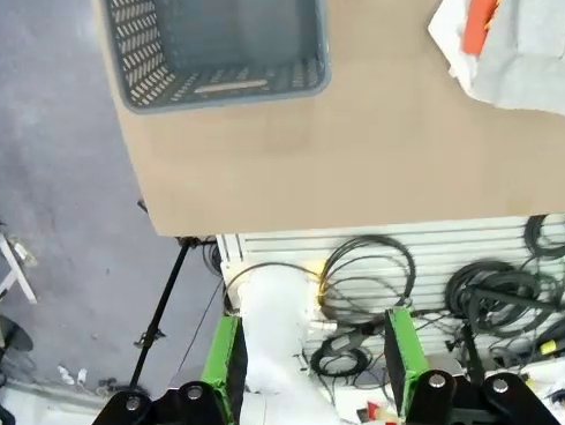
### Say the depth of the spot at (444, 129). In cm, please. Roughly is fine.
53 cm

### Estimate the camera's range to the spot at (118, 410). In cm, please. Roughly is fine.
9 cm

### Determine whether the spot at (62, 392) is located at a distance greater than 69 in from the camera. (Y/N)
Y

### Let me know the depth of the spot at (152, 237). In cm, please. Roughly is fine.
184 cm

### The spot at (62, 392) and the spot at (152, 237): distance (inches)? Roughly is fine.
81 in

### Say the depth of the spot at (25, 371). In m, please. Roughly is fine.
2.75 m

